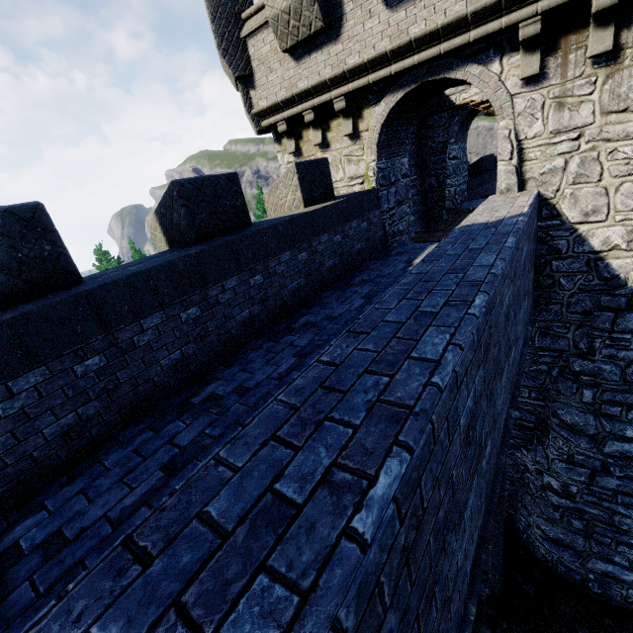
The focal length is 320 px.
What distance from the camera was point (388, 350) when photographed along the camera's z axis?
2.24 metres

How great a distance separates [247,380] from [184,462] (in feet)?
4.34

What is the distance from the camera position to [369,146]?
8.31 meters

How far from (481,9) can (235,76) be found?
6.15m

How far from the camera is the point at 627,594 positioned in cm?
852

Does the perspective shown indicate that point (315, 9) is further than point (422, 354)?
Yes

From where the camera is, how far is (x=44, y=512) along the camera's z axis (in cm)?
294

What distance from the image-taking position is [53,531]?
8.99 ft

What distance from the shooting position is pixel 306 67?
7.95m

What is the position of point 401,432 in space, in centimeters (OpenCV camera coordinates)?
(41, 57, 154)

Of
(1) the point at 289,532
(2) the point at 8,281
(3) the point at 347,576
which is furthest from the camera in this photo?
(2) the point at 8,281

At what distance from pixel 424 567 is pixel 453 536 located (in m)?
0.68

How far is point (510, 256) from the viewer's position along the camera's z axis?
362cm

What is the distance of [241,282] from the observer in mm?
5133

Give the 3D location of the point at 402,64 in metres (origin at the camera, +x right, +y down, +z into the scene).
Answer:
(1.85, -5.44, 6.84)

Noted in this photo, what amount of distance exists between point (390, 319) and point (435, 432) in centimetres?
116

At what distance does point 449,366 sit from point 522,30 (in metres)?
7.17

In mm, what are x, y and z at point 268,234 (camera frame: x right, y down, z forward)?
(-837, -1423, 5520)

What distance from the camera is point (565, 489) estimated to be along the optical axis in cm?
862

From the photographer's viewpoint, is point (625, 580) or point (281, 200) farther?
point (625, 580)

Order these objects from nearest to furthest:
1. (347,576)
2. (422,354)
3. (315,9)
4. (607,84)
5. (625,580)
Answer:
1. (347,576)
2. (422,354)
3. (607,84)
4. (315,9)
5. (625,580)

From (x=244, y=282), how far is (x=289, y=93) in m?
6.30

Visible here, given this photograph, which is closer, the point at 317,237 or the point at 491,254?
the point at 491,254
